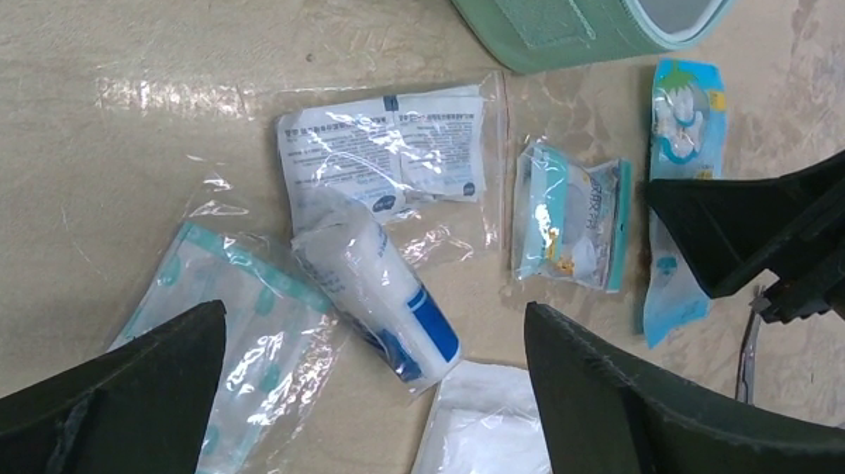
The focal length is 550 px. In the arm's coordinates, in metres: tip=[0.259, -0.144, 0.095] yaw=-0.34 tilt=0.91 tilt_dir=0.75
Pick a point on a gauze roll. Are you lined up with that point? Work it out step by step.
Gauze roll: pixel (345, 252)
Where the gripper would land if lowered vertically: (277, 273)
Offset right in the picture ≈ 0.014 m
Offset up in the picture ≈ 0.010 m
Picture right, in the arm's axes = (cos(yaw), sin(yaw)) = (cos(-0.34), sin(-0.34)) = (0.943, -0.333)
Picture up, in the arm's axes = (-sin(yaw), cos(yaw)) = (0.333, 0.943)
Move = offset right × picture right + offset up × picture up = 0.014 × (0.943, -0.333) + 0.010 × (0.333, 0.943) = (0.017, 0.005) m
Target = tip + move = (0.259, -0.144) + (0.017, 0.005) = (0.276, -0.139) m
Distance to move = √(0.017² + 0.005²) = 0.018 m
Lined up (within 0.02 m)? 0.018 < 0.02, so yes
